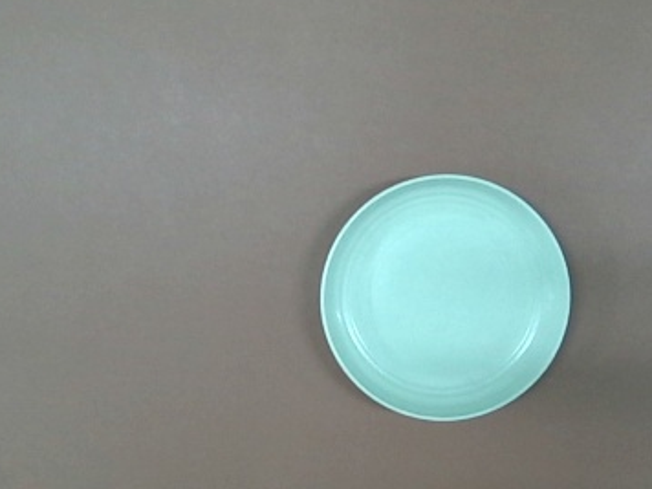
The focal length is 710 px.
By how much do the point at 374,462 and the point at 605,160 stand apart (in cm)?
31.9

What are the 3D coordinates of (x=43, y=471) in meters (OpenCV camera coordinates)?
(-0.246, 0.199, 0.621)

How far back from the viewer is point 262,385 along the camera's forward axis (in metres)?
0.603

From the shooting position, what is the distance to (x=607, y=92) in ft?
1.861

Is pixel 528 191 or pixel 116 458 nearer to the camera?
pixel 528 191

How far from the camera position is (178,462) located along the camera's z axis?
24.12 inches

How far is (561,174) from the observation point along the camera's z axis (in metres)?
0.574

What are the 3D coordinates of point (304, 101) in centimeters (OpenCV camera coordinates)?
(-1.6, -11.4, 58.4)

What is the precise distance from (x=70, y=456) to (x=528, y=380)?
0.397 m

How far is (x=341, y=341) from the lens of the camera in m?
0.575

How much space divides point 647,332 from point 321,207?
0.962ft

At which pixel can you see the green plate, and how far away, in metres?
[447, 297], 0.581 metres

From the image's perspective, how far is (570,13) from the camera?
0.565m

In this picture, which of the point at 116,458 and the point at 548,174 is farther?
the point at 116,458

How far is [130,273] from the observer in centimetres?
60.3

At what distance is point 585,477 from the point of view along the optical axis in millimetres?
590

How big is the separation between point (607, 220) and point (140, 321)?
398mm
